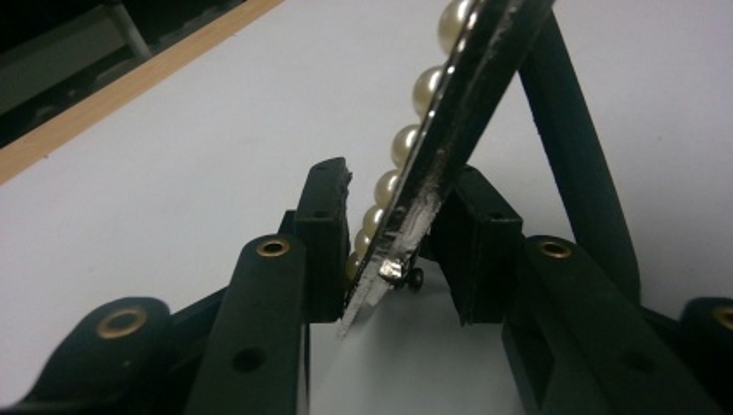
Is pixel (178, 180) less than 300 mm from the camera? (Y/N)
Y
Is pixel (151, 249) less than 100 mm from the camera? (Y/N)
N
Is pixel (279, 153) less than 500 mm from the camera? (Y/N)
Y
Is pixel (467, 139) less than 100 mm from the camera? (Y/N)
Y
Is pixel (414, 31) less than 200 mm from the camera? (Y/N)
N
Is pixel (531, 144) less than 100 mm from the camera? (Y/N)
N
